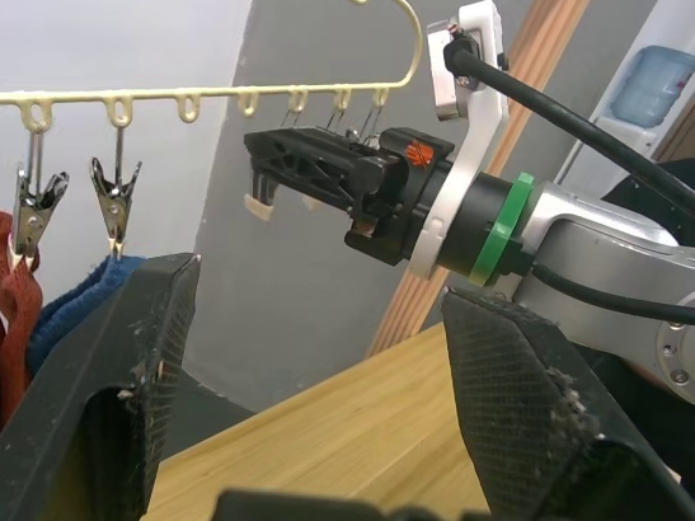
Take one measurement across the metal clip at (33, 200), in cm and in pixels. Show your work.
Real span ≈ 1.4 cm
Edge pixels: (16, 199), (57, 203)
Apparent span = sqrt((57 - 16)^2 + (203 - 199)^2) = 41 px
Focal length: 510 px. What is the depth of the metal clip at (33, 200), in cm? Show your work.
Distance from the camera = focal length * real span / apparent span = 510 * 1.4 / 41 = 17.4 cm
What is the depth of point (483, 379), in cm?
8.3
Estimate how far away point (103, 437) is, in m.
0.065
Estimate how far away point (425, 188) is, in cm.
21.8
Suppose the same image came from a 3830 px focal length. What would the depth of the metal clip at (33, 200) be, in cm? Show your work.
Distance from the camera = focal length * real span / apparent span = 3830 * 1.4 / 41 = 130.8 cm
